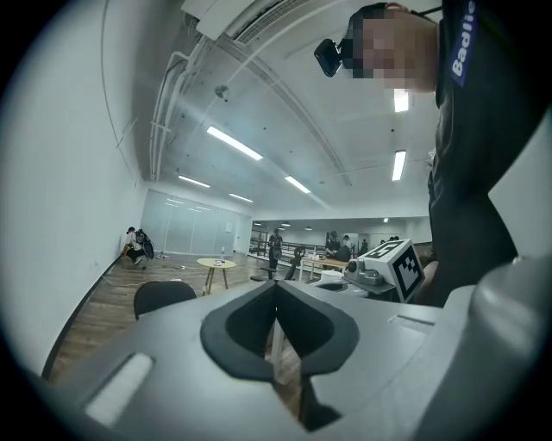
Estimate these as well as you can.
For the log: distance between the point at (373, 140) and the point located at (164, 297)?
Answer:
approx. 4.04 m
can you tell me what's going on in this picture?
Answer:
a fisheye view past a dark gripper shows a large room with a wooden floor, a small round table, a person in dark clothes close by on the right, and other people farther back.
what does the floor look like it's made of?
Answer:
wood or wood-look planks
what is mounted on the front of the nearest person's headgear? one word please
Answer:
camera
